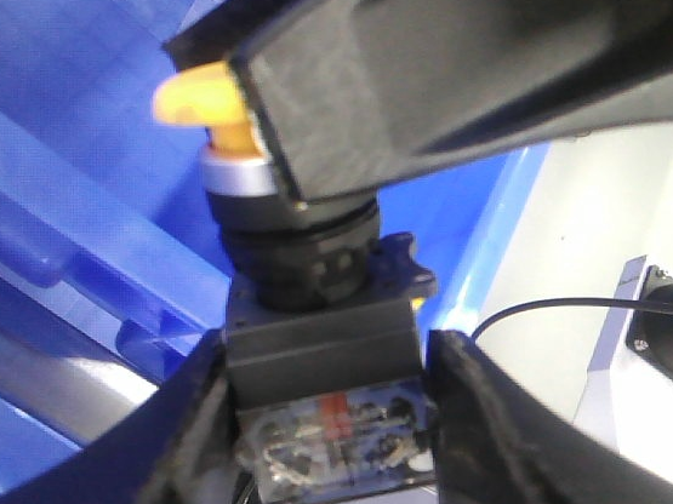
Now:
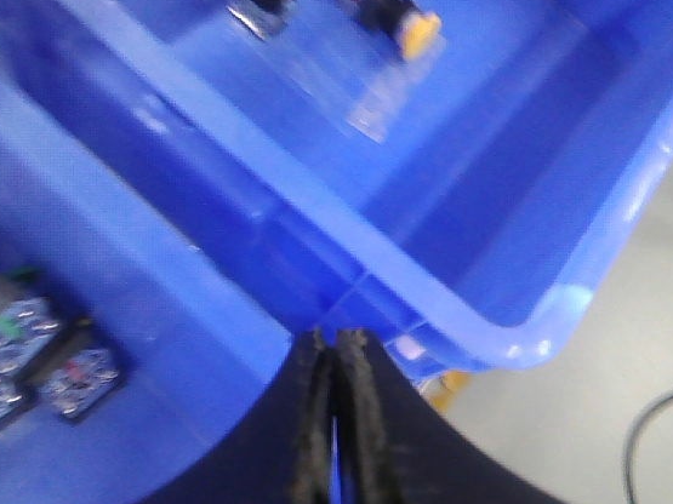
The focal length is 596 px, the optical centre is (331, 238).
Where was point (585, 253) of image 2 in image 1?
[468, 268]
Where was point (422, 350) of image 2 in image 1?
hidden
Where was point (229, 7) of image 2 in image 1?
out of view
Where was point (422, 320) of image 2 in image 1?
hidden
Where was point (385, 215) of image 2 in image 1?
hidden
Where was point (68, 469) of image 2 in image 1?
out of view
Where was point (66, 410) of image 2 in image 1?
out of view
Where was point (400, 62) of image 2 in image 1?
out of view
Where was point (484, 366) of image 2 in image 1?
hidden
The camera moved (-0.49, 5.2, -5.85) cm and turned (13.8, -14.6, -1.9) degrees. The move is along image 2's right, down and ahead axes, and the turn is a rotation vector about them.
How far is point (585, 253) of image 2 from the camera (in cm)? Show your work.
Same point in image 1: (468, 268)
Lens distortion: small
Without the rotation = (468, 268) rotated by (-13.8, 14.6, 1.9) degrees = (650, 436)
Parallax in y = 436 - 253 = 183 px
Pixels from centre = 436 - 238 = 198 px
Depth = (focal length × move down - pixels from centre × move ahead) / parallax = (596 × 5.2 - 198 × (-5.85)) / 183 = (3099.2 - (-1158.3)) / 183 = 4257.5 / 183 = 23.3 cm
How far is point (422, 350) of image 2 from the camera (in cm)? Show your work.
Same point in image 1: hidden, so can't triangulate
Estimated depth ≈ 23.9 cm
